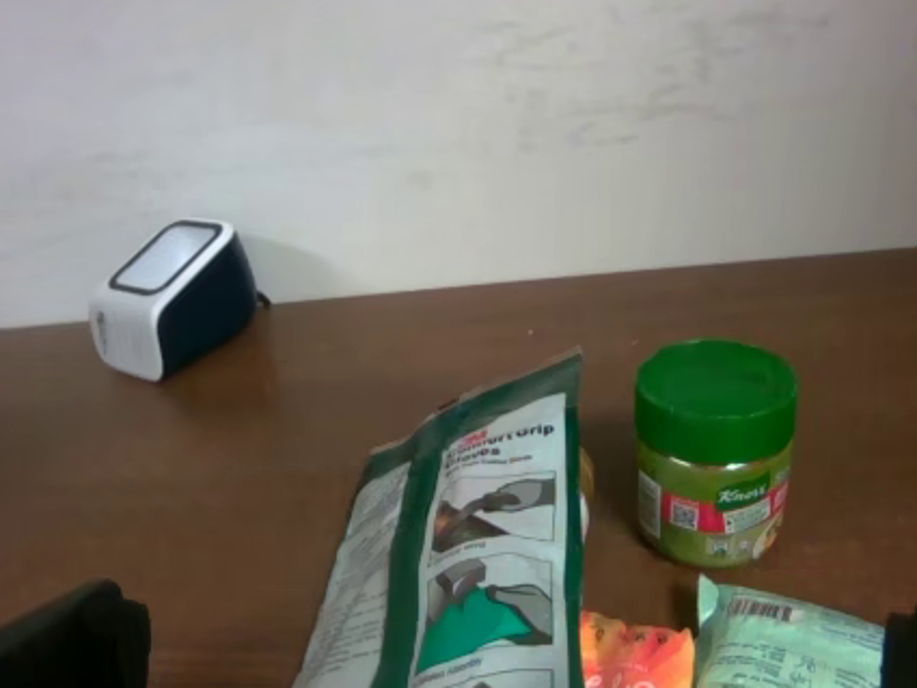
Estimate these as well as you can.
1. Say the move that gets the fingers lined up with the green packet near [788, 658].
I'd say 4.0 inches right and 4.4 inches down.
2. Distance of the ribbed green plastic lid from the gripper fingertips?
Around 8.6 inches to the ribbed green plastic lid.
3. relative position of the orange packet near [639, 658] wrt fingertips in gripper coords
Looks like 2.2 inches right, 4.8 inches down and 4.2 inches forward.
